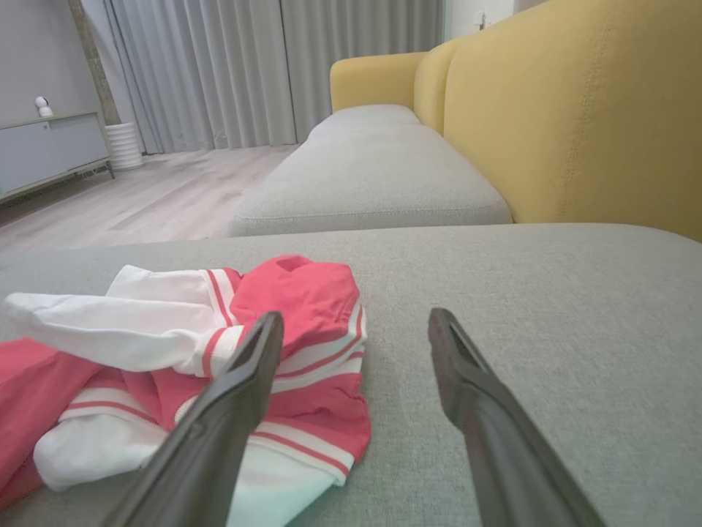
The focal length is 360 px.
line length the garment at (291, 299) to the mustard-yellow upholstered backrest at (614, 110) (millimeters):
561
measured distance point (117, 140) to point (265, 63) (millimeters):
1490
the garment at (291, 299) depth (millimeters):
212
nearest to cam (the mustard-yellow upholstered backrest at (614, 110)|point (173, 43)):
mustard-yellow upholstered backrest at (614, 110)
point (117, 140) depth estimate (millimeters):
3048
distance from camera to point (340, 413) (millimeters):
192
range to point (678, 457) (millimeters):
173
